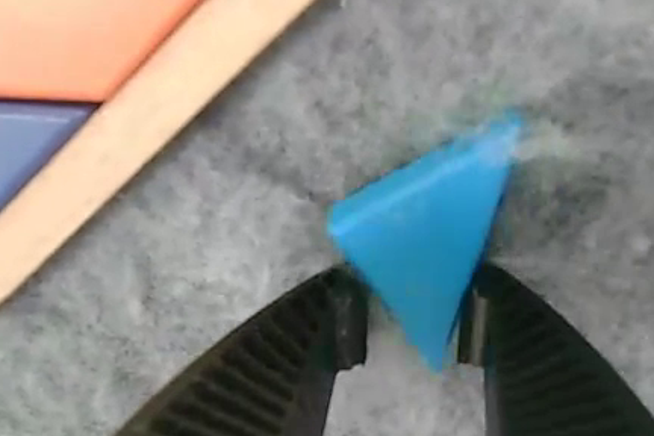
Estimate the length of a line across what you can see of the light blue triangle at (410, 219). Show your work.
Real size ≈ 2.4 cm
Opposite edges: (344, 199), (484, 243)
Size in pixels = √((484 - 344)² + (243 - 199)²) = 147 px
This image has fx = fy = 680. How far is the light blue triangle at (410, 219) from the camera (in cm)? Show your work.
Depth = focal length · real size / size in pixels = 680 · 2.4 / 147 = 11.1 cm
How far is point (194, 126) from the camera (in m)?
0.110
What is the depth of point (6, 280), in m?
0.114
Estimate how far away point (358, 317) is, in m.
0.117
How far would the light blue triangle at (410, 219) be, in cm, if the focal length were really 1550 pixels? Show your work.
Depth = focal length · real size / size in pixels = 1550 · 2.4 / 147 = 25.3 cm
